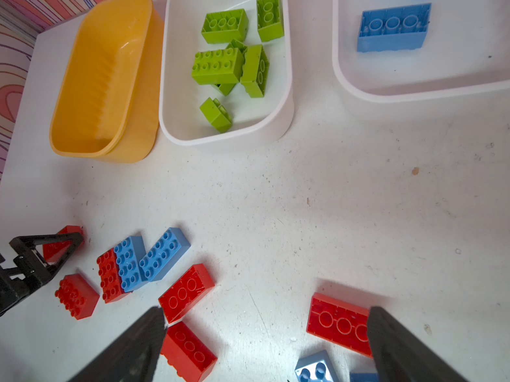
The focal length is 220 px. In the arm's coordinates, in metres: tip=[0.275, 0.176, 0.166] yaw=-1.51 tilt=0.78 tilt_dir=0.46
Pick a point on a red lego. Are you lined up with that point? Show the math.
Red lego: pixel (337, 320)
Spot straight below the gripper: (312, 276)
Offset right in the image: about 0.023 m
Offset up in the image: about -0.032 m
Image right, in the arm's axes = (cos(yaw), sin(yaw)) = (cos(-1.51), sin(-1.51)) = (0.061, -0.998)
Image up, in the arm's axes = (-sin(yaw), cos(yaw)) = (0.998, 0.061)
Move = offset right * image right + offset up * image up = 0.023 * (0.061, -0.998) + (-0.032) * (0.998, 0.061) = (-0.031, -0.025) m
New position = tip + move = (0.275, 0.176) + (-0.031, -0.025) = (0.244, 0.151) m
Length of the move = sqrt((-0.031)^2 + (-0.025)^2) = 0.040 m
Lined up (within 0.02 m)? 0.040 >= 0.02, so no
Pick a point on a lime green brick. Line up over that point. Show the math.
Lime green brick: pixel (224, 27)
Spot straight below the gripper: (312, 276)
Offset right in the image: about -0.101 m
Offset up in the image: about 0.317 m
Image right, in the arm's axes = (cos(yaw), sin(yaw)) = (cos(-1.51), sin(-1.51)) = (0.061, -0.998)
Image up, in the arm's axes = (-sin(yaw), cos(yaw)) = (0.998, 0.061)
Move = offset right * image right + offset up * image up = -0.101 * (0.061, -0.998) + 0.317 * (0.998, 0.061) = (0.310, 0.120) m
New position = tip + move = (0.275, 0.176) + (0.310, 0.120) = (0.585, 0.296) m
Length of the move = sqrt(0.310^2 + 0.120^2) = 0.332 m
Lined up already (within 0.02 m)? 0.332 >= 0.02, so no
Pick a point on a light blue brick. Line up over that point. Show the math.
Light blue brick: pixel (172, 244)
Spot straight below the gripper: (312, 276)
Offset right in the image: about -0.172 m
Offset up in the image: about 0.035 m
Image right, in the arm's axes = (cos(yaw), sin(yaw)) = (cos(-1.51), sin(-1.51)) = (0.061, -0.998)
Image up, in the arm's axes = (-sin(yaw), cos(yaw)) = (0.998, 0.061)
Move = offset right * image right + offset up * image up = -0.172 * (0.061, -0.998) + 0.035 * (0.998, 0.061) = (0.024, 0.174) m
New position = tip + move = (0.275, 0.176) + (0.024, 0.174) = (0.299, 0.350) m
Length of the move = sqrt(0.024^2 + 0.174^2) = 0.176 m
Lined up already (within 0.02 m)? 0.176 >= 0.02, so no
